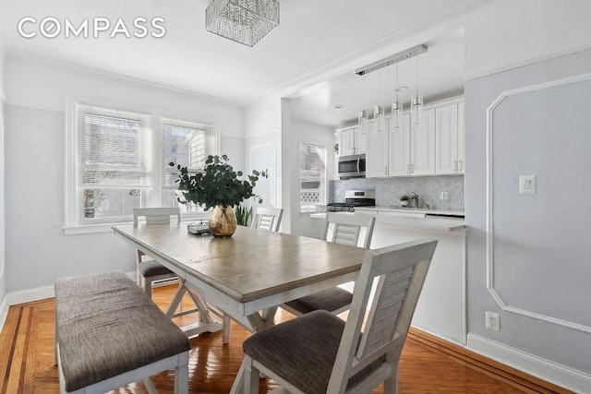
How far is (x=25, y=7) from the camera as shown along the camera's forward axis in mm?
2174

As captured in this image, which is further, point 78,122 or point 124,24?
point 78,122

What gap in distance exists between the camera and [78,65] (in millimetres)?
3152

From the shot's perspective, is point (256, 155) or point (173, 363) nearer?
point (173, 363)

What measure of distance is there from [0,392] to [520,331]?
3137 millimetres

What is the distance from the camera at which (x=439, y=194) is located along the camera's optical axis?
448 cm

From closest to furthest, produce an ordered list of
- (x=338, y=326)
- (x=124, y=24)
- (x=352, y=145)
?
(x=338, y=326)
(x=124, y=24)
(x=352, y=145)

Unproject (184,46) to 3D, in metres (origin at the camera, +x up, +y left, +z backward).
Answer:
(1.42, 1.05, -2.78)

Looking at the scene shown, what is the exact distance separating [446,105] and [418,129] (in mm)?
481

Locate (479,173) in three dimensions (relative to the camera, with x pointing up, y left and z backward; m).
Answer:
(0.17, -1.33, -2.12)

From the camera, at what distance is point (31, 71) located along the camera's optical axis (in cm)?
299

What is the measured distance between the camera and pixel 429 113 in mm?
4203

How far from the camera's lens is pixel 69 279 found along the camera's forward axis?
71.8 inches

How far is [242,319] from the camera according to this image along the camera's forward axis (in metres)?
1.42

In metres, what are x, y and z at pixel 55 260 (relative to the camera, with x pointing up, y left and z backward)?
(-0.67, 2.53, -3.11)

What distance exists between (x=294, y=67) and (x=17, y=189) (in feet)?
10.0

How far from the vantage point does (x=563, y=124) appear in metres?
1.77

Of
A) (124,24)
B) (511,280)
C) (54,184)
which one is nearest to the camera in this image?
(511,280)

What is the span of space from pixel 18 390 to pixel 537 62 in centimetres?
367

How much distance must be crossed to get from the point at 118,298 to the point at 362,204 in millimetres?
4441

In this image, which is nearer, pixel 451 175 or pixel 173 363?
pixel 173 363

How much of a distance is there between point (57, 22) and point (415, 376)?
3.72 metres

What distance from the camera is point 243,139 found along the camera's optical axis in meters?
4.66
